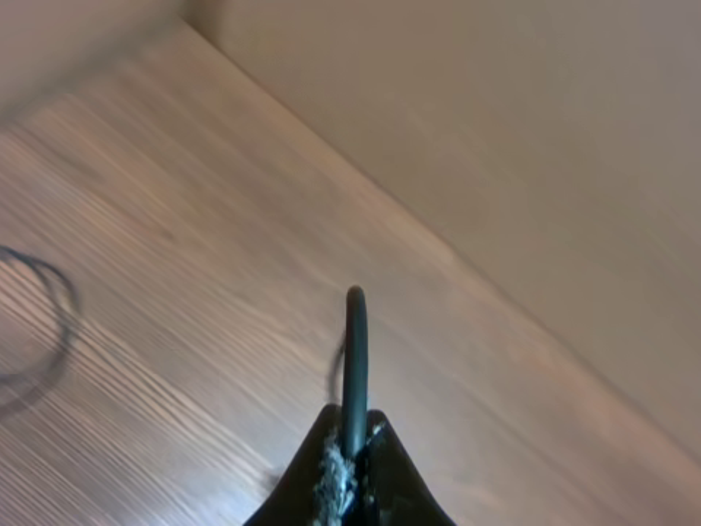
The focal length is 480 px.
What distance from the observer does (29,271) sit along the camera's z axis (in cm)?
46.7

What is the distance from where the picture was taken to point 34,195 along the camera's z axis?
1.630 feet

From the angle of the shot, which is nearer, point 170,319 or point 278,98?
point 170,319

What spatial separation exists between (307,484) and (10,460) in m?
0.464

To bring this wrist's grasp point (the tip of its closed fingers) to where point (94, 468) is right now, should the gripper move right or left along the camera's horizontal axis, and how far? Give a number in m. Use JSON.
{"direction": "left", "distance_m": 0.230}

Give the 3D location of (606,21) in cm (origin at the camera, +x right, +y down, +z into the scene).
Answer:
(22.3, -21.1, 40.4)

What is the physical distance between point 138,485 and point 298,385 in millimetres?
178

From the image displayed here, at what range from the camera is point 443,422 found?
0.570 m

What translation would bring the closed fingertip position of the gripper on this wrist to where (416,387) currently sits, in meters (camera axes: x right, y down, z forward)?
(0.080, 0.118, 0.480)

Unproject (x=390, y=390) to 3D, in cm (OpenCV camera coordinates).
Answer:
(4.8, 15.1, 56.1)

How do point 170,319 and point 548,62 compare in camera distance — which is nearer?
point 548,62

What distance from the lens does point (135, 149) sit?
55.9 cm

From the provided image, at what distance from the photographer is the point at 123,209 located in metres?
0.527

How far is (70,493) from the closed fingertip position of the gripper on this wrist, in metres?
0.431

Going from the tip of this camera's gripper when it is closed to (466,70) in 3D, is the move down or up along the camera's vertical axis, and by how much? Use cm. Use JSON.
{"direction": "up", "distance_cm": 23.8}

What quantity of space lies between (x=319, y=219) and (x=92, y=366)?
0.997ft

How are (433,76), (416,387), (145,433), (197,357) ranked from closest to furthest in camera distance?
(145,433), (197,357), (433,76), (416,387)

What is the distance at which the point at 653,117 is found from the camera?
434mm

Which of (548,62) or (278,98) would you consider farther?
(278,98)

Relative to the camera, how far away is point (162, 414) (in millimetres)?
461

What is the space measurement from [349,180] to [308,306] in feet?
0.653

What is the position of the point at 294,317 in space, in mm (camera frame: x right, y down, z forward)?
(-65, 63, 552)

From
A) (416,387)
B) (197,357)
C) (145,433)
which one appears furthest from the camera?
(416,387)

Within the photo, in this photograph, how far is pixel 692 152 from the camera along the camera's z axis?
1.430 feet

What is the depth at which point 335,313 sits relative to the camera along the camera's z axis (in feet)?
1.881

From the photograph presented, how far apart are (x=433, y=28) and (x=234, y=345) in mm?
395

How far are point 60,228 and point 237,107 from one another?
27.0cm
